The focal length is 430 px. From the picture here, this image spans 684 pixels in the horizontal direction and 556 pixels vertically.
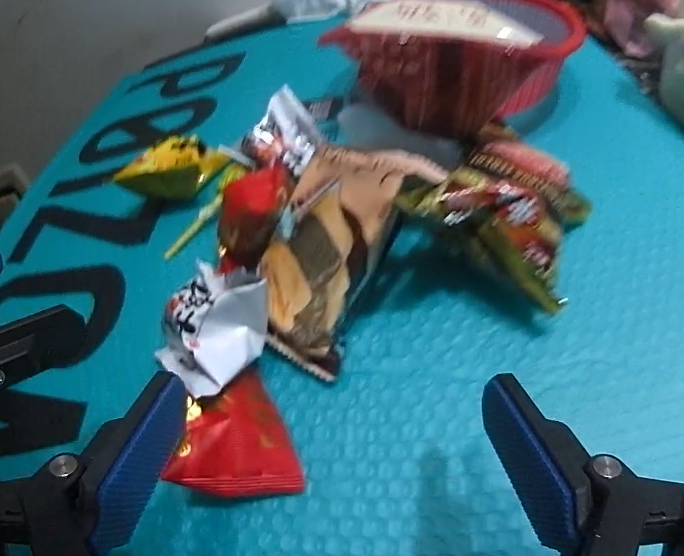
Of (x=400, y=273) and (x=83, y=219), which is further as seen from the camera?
(x=83, y=219)

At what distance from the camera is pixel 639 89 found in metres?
0.24

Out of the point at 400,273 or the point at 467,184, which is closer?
the point at 467,184

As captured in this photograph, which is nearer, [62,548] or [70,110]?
[62,548]

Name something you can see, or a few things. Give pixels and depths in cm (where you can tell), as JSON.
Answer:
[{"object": "brown packet", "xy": [330, 243], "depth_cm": 17.8}, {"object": "small red packet", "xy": [240, 443], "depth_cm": 14.3}, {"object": "white-and-black packet", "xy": [211, 327], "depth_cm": 15.7}, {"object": "red basket", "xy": [550, 63]}]

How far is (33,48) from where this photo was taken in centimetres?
53.0

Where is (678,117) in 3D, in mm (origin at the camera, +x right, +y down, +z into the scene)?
(240, -110, 217)

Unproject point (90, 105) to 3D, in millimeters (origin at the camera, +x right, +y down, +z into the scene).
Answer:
(-463, -313, 638)

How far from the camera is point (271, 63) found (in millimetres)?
403

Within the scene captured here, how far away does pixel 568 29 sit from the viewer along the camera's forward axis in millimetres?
233

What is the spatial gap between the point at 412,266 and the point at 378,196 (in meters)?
0.05

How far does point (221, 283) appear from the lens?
0.543 feet

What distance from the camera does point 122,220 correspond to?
0.29m

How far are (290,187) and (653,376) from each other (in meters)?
0.19

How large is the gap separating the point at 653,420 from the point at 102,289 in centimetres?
30.8

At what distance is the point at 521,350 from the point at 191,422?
134 mm

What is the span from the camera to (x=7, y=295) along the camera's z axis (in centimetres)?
26.9

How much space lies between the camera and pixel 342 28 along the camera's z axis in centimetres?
15.2
